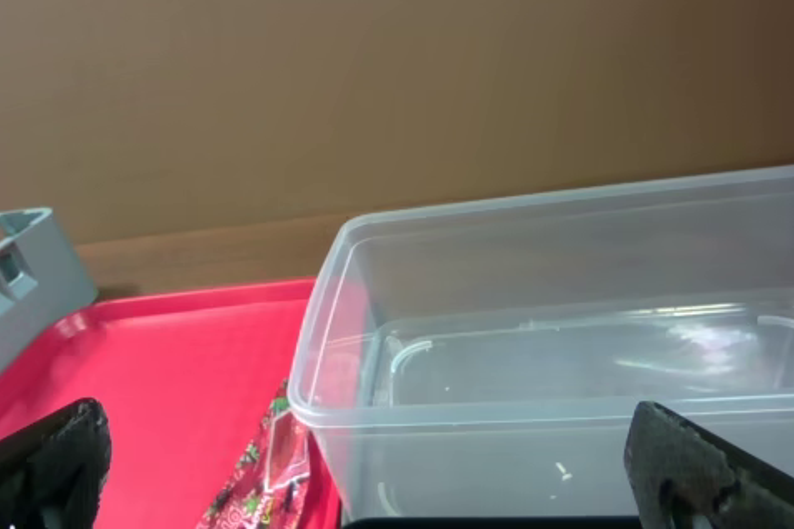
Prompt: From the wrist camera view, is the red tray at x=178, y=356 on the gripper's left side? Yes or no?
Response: yes

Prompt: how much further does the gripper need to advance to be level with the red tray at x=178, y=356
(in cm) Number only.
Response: 27.5

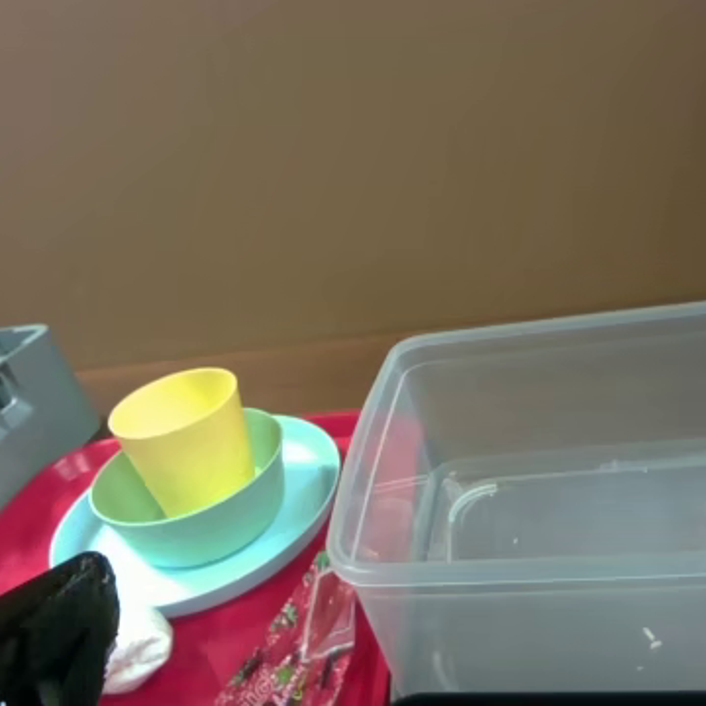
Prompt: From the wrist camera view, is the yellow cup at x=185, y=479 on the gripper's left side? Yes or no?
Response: yes

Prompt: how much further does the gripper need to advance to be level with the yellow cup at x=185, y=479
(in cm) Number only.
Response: 22.3

